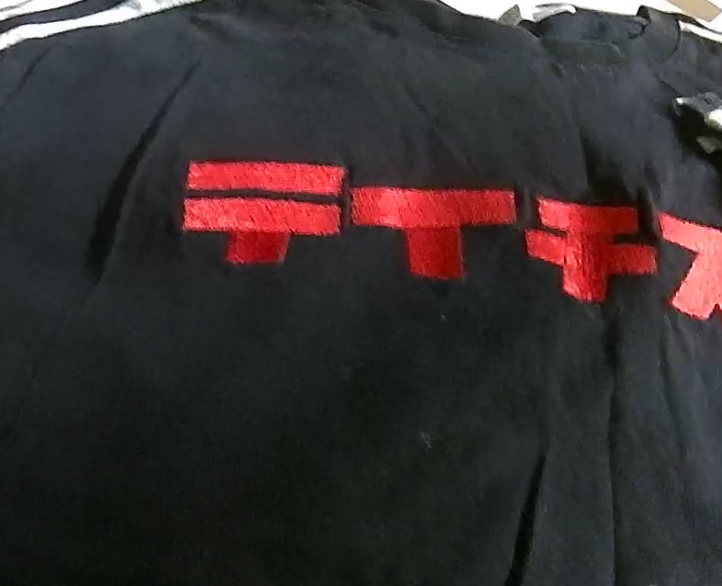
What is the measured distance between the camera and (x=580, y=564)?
0.153m

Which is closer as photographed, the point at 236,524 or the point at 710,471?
the point at 236,524

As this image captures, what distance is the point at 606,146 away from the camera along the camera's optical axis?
20.6 cm

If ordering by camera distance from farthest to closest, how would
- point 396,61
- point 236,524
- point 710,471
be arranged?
point 396,61 → point 710,471 → point 236,524

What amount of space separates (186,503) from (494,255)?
103 millimetres

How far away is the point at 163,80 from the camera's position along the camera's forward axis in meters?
0.203

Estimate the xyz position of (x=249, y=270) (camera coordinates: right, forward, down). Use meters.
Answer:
(-0.028, 0.176, -0.006)

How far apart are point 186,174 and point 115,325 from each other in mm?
48

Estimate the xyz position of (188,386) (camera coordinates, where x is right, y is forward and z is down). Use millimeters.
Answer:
(-41, 161, 22)

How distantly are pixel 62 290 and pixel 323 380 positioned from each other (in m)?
0.072

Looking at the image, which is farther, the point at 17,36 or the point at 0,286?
the point at 17,36

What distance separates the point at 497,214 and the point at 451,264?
2.2cm

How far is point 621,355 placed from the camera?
0.178 m

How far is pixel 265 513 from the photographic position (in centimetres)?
15.0

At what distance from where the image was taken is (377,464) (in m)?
0.158

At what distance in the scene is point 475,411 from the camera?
16.7 centimetres

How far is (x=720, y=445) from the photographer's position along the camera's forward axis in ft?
0.564

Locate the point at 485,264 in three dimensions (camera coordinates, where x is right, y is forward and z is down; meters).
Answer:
(0.033, 0.184, -0.008)

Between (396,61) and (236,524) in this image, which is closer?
(236,524)

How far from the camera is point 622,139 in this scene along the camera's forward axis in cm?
20.8

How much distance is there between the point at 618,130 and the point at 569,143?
21mm

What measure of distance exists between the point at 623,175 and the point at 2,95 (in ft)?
0.639

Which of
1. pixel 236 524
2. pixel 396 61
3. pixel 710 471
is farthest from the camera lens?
pixel 396 61
